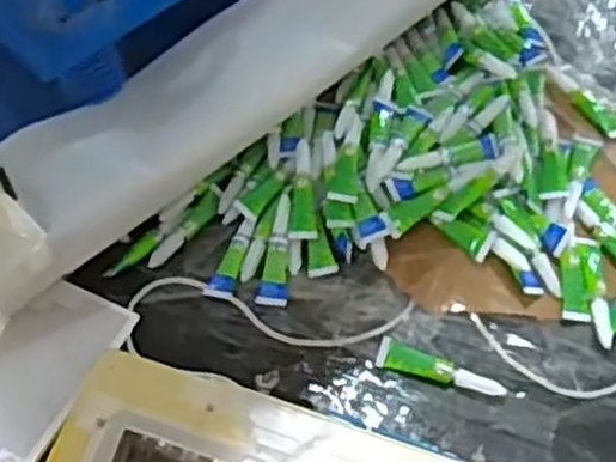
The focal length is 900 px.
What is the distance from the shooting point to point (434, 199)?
2.091ft

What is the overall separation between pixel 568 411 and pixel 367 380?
0.13 metres

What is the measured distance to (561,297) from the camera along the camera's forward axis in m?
0.62

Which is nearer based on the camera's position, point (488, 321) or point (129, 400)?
point (129, 400)

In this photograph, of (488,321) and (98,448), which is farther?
(488,321)

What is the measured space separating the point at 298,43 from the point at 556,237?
0.23 m

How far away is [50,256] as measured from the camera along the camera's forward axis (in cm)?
57.0

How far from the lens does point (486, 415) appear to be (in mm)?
587

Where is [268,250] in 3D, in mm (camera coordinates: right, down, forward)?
(-28, 14, 635)

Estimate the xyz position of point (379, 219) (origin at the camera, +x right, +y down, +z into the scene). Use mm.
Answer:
(50, -8, 637)

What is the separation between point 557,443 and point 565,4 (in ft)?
1.28

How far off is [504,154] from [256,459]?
0.925 feet

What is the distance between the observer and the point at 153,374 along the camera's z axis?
55.7cm

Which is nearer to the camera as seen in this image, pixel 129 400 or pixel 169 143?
pixel 129 400

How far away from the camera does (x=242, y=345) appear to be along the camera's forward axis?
60.6cm

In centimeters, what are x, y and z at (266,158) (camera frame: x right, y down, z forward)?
(-3.2, -5.5, 67.4)

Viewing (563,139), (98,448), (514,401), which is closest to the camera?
(98,448)

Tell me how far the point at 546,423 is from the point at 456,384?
0.06 m

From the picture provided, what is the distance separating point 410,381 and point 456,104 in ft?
0.72

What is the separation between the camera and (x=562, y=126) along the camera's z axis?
68.8cm

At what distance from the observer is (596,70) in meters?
0.74

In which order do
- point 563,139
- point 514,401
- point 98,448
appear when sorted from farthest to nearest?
point 563,139
point 514,401
point 98,448

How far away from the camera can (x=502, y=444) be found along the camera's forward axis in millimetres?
579
